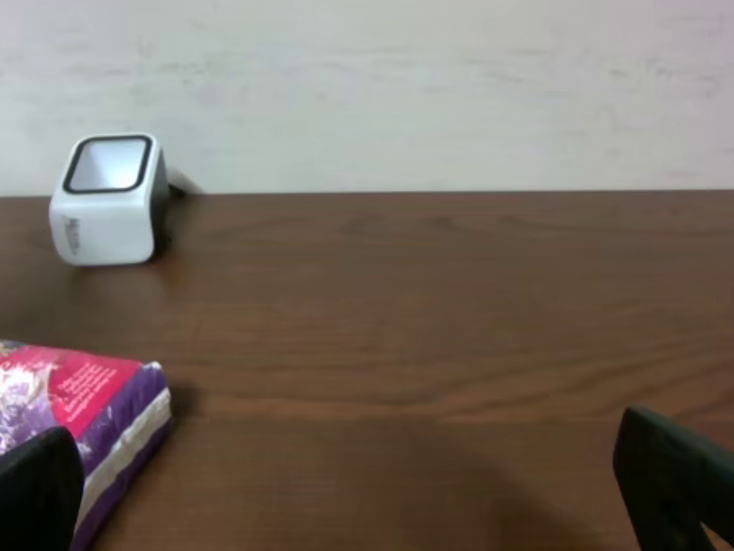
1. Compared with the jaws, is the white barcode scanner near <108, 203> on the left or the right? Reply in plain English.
Horizontally, the white barcode scanner near <108, 203> is offset from the gripper to the left.
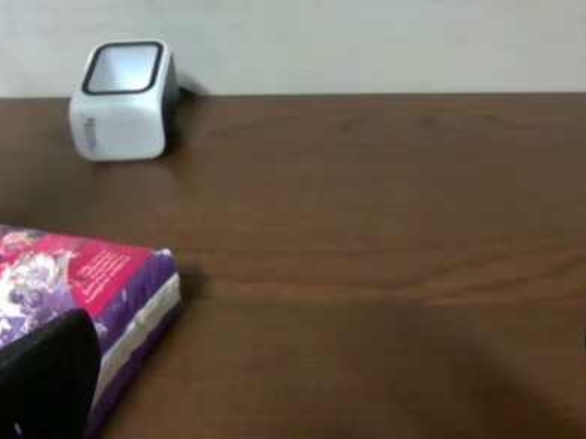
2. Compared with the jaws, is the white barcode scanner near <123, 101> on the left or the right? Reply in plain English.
Horizontally, the white barcode scanner near <123, 101> is offset from the gripper to the left.
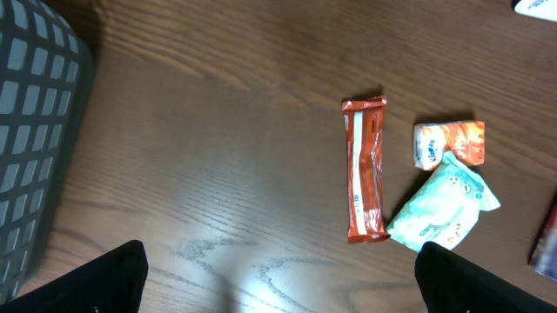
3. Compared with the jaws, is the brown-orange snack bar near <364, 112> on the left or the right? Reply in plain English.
Horizontally, the brown-orange snack bar near <364, 112> is offset from the gripper to the right.
